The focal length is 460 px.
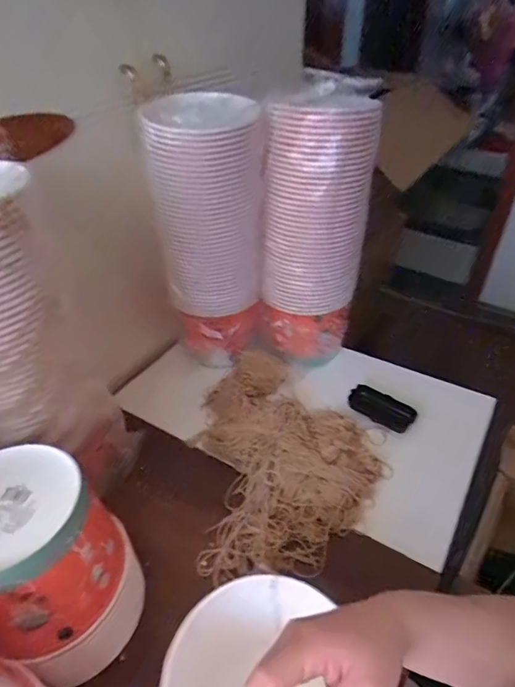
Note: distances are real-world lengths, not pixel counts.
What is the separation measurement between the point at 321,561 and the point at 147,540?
0.225 meters

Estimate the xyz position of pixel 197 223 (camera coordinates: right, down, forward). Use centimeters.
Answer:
(-8.8, -17.8, 68.0)

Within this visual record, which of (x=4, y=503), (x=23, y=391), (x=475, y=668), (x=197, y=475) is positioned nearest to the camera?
(x=475, y=668)

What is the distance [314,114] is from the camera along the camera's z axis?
0.608 m

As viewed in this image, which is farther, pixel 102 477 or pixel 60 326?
pixel 60 326

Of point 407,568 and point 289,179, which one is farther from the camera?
point 289,179

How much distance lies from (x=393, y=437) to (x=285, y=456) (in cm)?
20.9

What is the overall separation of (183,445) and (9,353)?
33.2 cm

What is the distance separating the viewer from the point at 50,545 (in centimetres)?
39.2

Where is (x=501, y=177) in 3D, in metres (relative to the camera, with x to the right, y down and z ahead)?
(0.228, -0.156, 0.431)

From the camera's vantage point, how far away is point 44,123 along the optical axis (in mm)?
543

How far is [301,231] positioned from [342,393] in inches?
11.00

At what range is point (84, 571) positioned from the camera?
42.6 cm

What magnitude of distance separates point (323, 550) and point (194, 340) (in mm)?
404

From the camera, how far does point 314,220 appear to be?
708 millimetres

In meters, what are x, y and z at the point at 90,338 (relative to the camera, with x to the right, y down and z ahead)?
(-0.299, -0.009, 0.821)

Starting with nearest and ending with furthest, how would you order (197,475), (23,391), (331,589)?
(23,391) < (331,589) < (197,475)

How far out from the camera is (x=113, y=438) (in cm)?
63.9

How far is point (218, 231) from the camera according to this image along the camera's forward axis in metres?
0.689

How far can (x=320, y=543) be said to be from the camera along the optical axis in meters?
0.585

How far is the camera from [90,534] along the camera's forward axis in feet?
1.423

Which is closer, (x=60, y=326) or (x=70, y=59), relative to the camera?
(x=70, y=59)

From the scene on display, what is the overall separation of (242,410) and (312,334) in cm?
18.6
